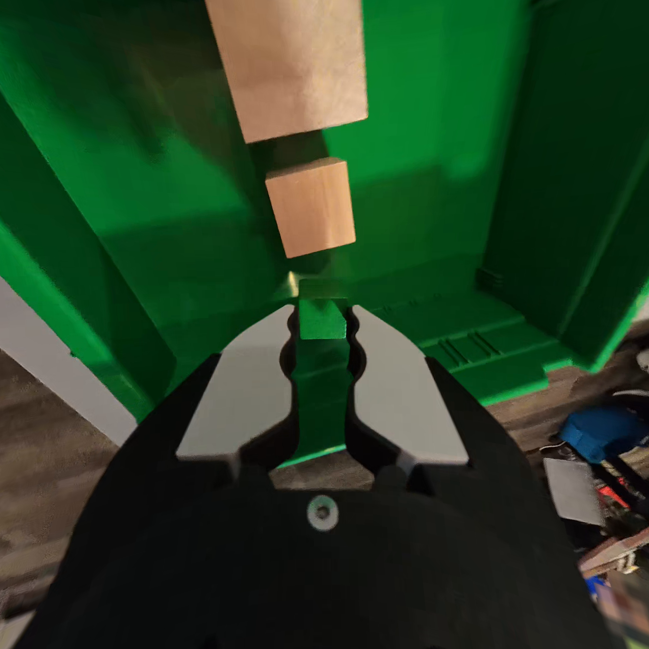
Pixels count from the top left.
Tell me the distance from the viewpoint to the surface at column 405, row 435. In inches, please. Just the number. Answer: 2.7
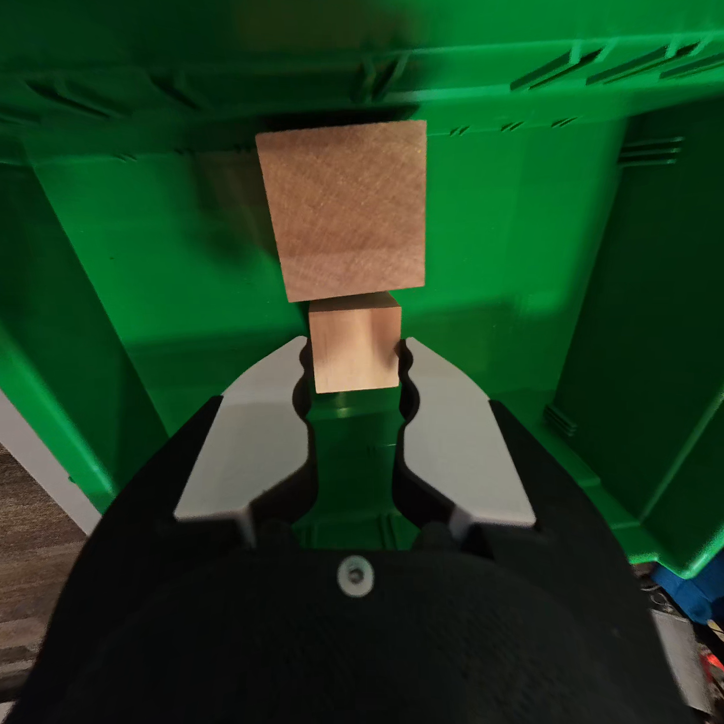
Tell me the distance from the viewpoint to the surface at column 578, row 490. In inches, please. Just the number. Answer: 2.8
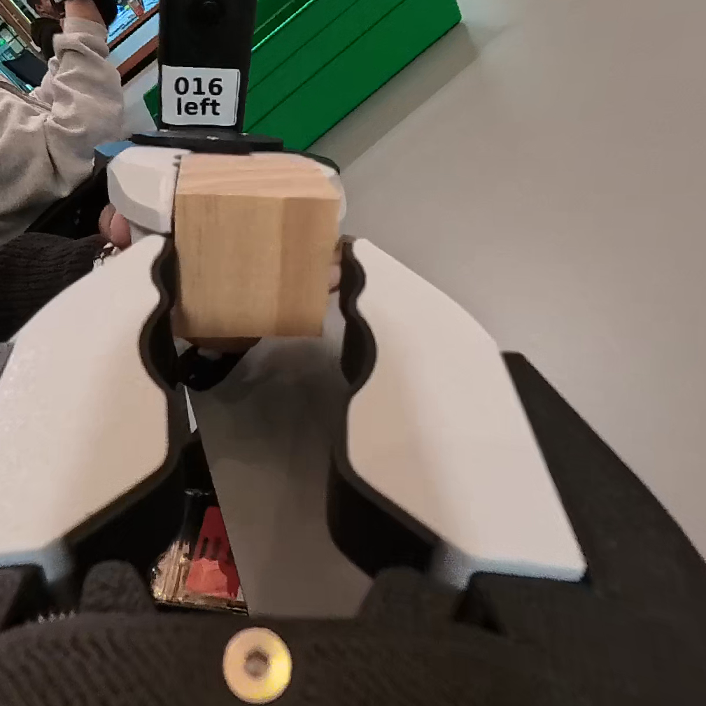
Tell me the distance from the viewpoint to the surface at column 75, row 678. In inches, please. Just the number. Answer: 2.0
